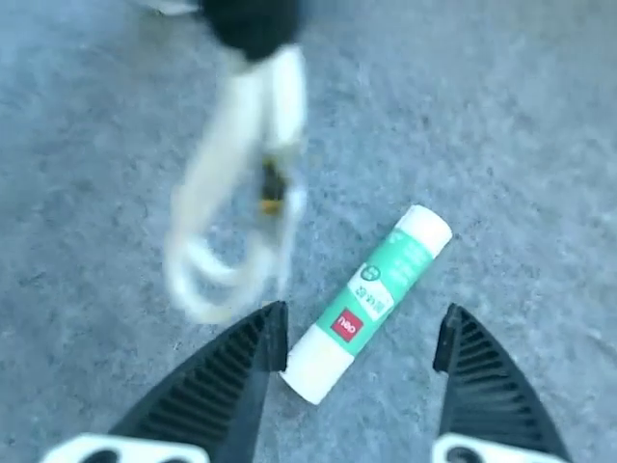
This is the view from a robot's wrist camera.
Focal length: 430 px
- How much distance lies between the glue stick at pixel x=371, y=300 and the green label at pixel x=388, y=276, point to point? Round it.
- Around 1 cm.
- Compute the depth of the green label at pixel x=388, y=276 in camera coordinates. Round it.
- Approximately 16 cm.
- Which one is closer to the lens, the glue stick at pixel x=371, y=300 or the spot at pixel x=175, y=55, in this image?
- It looks like the glue stick at pixel x=371, y=300 is nearer.
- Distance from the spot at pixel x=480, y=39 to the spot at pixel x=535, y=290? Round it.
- I'd say 12 cm.
